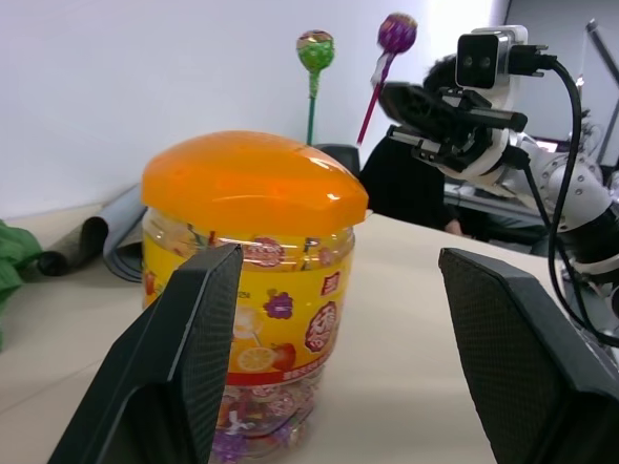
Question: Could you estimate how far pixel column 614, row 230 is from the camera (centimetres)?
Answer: 35.5 centimetres

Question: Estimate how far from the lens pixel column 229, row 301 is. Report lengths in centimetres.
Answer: 8.8 centimetres

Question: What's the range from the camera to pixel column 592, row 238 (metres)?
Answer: 0.363 metres

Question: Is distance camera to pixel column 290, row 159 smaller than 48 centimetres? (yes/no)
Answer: yes

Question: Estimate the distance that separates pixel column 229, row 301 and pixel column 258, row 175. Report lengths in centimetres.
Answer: 12.8 centimetres

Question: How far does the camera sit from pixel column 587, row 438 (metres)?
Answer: 0.059 metres

